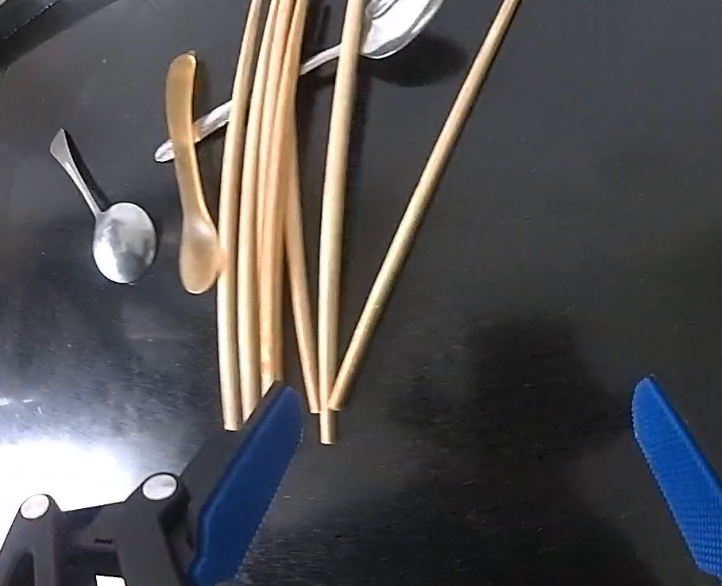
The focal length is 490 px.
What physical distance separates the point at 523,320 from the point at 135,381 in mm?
186

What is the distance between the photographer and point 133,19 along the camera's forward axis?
0.912 feet

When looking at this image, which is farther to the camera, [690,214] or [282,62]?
[282,62]

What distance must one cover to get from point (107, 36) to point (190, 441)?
0.281 metres

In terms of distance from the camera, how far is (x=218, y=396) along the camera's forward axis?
20.7 centimetres

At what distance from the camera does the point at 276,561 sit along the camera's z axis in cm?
18.9

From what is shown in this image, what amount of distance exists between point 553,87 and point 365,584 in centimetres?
22.3

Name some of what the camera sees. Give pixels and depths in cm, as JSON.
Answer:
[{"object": "glossy black counter", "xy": [627, 152], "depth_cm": 16.6}, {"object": "translucent amber spoon", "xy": [192, 182], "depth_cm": 22.9}, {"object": "larger silver spoon", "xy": [401, 7], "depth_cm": 19.6}]

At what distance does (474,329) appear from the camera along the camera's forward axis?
0.176 meters

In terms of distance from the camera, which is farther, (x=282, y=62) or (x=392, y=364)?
(x=282, y=62)

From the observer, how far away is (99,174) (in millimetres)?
256

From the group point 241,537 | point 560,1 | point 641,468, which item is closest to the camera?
point 241,537

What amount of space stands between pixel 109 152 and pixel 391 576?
0.875ft

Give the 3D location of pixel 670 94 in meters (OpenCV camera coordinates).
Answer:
(0.128, -0.085, 0.162)

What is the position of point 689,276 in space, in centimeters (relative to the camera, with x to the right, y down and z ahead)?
(12.2, -0.5, 15.2)

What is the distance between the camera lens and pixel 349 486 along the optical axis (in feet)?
0.601

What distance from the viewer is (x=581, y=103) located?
0.175m

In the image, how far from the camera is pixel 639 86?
16.7 centimetres
